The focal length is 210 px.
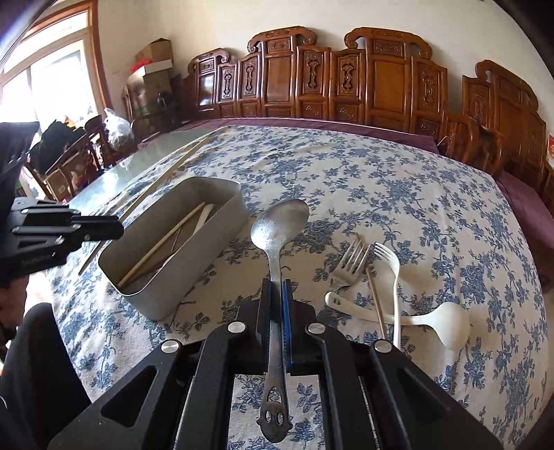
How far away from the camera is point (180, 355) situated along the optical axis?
62 millimetres

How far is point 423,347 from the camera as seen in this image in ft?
0.48

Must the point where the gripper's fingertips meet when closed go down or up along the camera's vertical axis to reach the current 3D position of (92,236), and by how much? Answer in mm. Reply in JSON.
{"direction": "up", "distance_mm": 34}

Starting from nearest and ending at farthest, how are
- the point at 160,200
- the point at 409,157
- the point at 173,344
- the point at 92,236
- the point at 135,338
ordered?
the point at 173,344 → the point at 92,236 → the point at 135,338 → the point at 160,200 → the point at 409,157

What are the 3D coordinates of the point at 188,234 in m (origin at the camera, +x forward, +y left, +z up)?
(0.296, 0.128, -0.002)

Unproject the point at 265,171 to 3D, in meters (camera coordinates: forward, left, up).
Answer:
(0.421, 0.021, 0.127)

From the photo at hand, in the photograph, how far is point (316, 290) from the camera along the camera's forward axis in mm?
214

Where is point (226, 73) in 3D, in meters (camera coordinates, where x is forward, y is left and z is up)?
(1.298, 0.389, 1.255)

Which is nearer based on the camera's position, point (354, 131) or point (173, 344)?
point (173, 344)

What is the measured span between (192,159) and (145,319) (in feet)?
1.46

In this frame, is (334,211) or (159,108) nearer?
(334,211)

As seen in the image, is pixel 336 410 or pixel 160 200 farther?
pixel 160 200

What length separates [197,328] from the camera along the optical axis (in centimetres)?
19.2

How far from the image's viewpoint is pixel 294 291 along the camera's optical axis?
215mm

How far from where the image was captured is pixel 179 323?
19.7cm

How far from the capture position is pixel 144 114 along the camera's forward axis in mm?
1445

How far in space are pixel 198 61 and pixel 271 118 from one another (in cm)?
101.6

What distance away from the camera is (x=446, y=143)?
0.69m

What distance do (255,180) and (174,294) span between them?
0.854ft

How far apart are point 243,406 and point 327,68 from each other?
4.734 feet

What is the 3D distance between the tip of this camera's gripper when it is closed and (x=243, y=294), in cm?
10.1

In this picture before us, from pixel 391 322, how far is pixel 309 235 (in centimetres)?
14.7

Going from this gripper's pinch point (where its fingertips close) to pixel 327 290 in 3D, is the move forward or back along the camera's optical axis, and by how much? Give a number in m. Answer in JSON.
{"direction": "forward", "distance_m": 0.082}

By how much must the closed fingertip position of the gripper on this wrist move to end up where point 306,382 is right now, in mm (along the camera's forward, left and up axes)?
(16, -25, -88)

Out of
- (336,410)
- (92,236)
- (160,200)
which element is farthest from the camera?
(160,200)

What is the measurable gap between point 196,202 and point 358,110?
43.91 inches

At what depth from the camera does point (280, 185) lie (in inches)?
14.68
